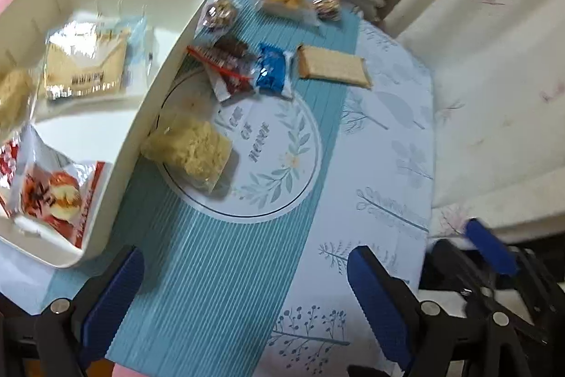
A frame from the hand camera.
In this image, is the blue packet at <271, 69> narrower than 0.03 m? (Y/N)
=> N
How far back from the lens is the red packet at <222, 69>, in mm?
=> 313 mm
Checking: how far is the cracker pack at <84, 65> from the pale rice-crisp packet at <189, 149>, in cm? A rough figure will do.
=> 17 cm
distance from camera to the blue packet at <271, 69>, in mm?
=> 342 mm
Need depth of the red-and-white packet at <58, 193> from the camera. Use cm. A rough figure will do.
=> 20 cm
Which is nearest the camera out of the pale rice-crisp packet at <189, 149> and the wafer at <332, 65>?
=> the pale rice-crisp packet
